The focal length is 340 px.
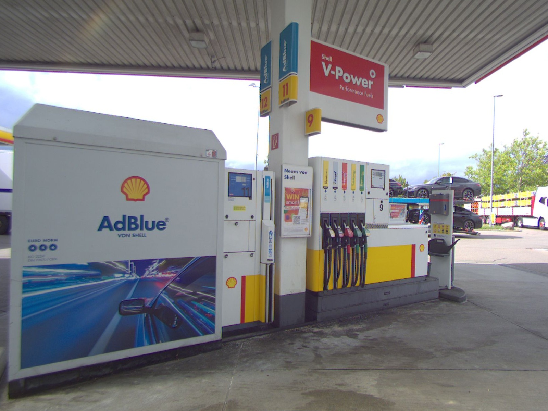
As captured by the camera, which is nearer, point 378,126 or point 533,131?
point 378,126

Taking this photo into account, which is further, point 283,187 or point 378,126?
point 378,126

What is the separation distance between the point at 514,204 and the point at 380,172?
3790cm

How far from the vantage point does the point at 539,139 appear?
52926 millimetres

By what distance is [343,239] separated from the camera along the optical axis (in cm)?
461

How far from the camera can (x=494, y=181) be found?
6700 cm

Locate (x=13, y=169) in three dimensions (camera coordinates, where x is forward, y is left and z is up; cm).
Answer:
(281, 204, 27)

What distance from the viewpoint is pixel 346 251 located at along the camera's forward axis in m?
4.56

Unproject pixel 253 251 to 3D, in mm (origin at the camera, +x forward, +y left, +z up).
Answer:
(4003, 236, -522)

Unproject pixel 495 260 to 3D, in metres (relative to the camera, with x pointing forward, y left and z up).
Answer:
(10.61, -7.30, -1.73)

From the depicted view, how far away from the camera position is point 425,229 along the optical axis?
5578 mm

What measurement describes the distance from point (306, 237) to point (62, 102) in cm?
299

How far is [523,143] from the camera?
5379 cm

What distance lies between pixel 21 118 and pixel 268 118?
8.43 feet

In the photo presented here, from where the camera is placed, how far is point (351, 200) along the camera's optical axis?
4715mm

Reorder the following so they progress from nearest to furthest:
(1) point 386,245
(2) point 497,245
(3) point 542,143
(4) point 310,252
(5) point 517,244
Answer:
1. (4) point 310,252
2. (1) point 386,245
3. (2) point 497,245
4. (5) point 517,244
5. (3) point 542,143

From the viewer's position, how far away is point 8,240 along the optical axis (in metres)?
2.79

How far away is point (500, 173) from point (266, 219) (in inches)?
3105

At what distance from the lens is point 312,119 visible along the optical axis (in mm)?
4146

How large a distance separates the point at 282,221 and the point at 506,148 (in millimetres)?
65080

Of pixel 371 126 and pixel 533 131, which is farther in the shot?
pixel 533 131

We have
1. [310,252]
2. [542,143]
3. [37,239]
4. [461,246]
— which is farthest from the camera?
[542,143]

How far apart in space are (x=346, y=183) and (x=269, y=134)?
1244 millimetres
